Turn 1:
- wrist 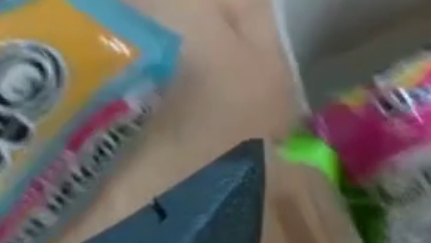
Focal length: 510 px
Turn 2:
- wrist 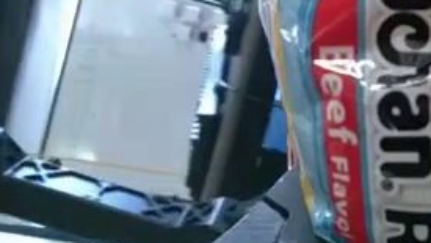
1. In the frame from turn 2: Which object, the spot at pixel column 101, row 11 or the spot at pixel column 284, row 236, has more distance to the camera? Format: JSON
{"estimate": "spot at pixel column 101, row 11"}
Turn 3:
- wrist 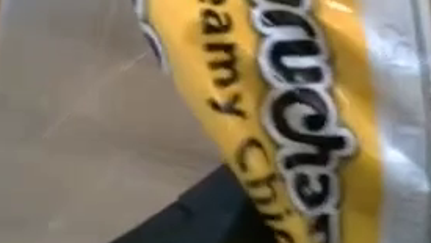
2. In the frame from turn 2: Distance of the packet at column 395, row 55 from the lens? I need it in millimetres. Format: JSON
{"estimate_mm": 53}
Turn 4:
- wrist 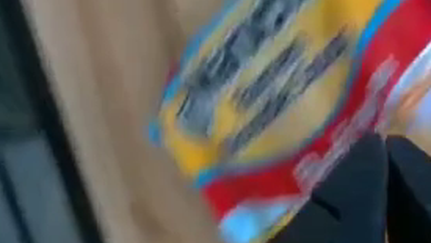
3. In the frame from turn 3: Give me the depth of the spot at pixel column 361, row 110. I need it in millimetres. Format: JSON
{"estimate_mm": 70}
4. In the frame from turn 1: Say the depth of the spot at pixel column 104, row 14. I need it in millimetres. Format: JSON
{"estimate_mm": 157}
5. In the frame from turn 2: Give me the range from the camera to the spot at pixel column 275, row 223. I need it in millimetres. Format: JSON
{"estimate_mm": 68}
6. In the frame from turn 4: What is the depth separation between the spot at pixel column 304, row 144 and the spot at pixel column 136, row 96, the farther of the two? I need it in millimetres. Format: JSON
{"estimate_mm": 90}
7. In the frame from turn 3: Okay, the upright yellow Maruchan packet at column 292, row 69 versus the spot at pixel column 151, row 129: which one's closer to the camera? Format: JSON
{"estimate": "upright yellow Maruchan packet at column 292, row 69"}
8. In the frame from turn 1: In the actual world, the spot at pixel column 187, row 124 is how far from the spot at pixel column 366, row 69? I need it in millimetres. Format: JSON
{"estimate_mm": 63}
